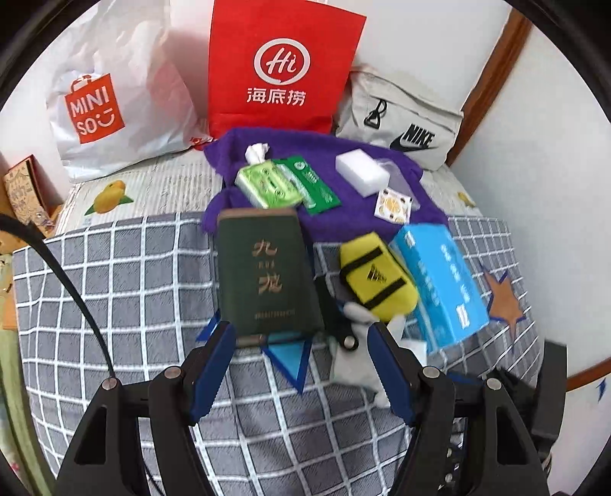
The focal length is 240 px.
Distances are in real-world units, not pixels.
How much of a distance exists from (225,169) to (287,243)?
148mm

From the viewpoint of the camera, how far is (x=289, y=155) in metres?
0.36

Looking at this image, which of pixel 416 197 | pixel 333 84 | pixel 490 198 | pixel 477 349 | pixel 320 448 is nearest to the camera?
pixel 320 448

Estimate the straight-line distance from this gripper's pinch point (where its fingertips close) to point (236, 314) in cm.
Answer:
5.9

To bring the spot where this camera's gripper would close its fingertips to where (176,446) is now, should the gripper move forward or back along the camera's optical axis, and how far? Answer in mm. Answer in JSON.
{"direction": "back", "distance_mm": 90}

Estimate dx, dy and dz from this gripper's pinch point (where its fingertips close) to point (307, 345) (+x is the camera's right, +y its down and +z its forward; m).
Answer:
(0.007, 0.046, 0.096)

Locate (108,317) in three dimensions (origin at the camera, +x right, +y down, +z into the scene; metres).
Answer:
(-0.205, 0.056, 0.182)

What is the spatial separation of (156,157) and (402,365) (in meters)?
0.42

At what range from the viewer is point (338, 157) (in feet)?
1.14

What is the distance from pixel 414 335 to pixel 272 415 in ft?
0.62

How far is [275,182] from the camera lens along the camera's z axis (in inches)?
10.80

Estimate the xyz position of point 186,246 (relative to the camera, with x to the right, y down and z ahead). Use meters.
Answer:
(-0.125, -0.020, 0.233)

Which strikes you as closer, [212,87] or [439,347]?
[439,347]

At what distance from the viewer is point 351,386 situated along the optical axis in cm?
20.9

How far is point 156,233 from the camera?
22.9 cm

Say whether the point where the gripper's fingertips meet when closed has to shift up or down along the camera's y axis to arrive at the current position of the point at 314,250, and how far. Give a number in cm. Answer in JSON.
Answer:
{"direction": "up", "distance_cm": 5.2}

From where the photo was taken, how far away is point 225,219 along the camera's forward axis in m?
0.20

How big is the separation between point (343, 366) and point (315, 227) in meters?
0.15

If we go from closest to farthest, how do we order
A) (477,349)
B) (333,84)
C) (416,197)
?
(477,349)
(333,84)
(416,197)

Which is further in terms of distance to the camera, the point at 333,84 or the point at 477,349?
the point at 333,84

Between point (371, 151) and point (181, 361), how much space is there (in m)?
0.45

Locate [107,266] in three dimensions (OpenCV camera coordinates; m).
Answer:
(-0.221, 0.002, 0.199)

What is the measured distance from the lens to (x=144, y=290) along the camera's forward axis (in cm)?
20.6

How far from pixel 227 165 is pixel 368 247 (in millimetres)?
208

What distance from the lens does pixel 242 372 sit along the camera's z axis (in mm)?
198

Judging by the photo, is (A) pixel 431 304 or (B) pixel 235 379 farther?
(A) pixel 431 304

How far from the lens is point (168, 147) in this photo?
0.951 feet
